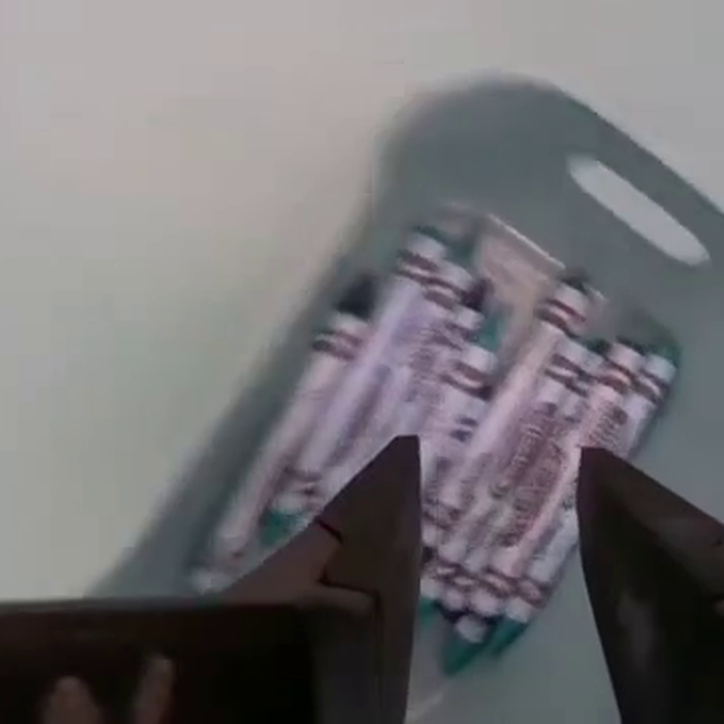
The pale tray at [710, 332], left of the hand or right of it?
Going by the photo, right.
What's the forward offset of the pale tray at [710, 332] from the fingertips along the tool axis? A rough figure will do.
0.06 m more.
